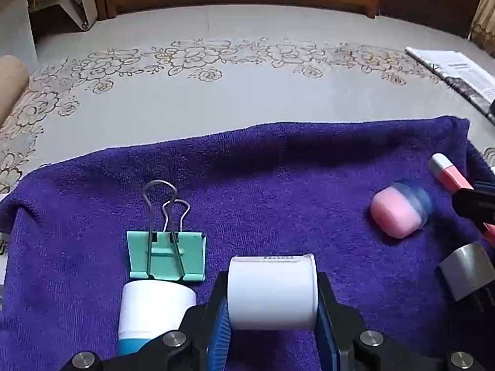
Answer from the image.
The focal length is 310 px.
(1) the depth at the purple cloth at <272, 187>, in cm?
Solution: 19.4 cm
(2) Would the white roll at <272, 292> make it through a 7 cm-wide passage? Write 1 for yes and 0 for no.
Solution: 1
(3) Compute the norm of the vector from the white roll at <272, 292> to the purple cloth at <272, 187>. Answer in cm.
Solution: 10.6 cm
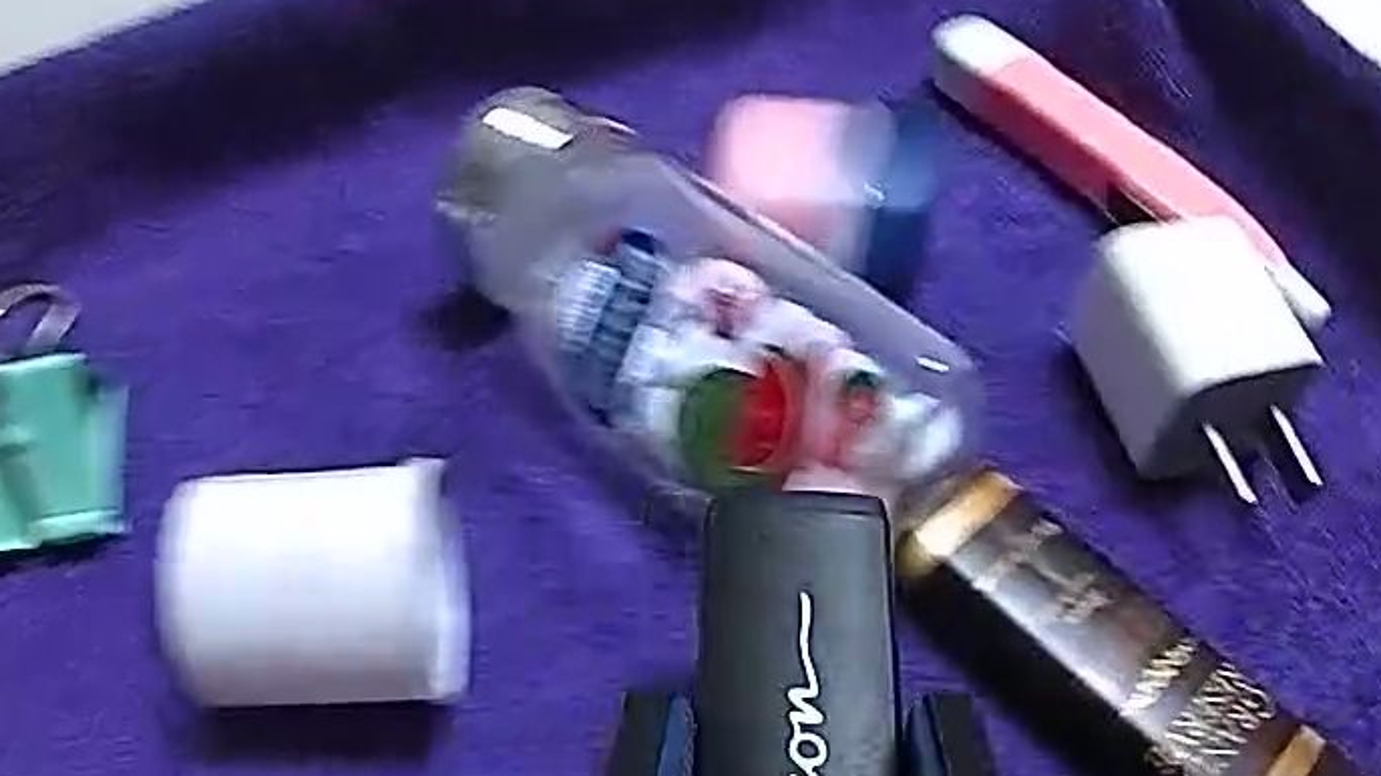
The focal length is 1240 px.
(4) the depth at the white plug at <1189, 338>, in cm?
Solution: 16.3 cm
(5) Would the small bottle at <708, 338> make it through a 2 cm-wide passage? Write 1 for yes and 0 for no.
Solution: 0
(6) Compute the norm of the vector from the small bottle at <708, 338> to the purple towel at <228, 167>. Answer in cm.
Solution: 10.0 cm
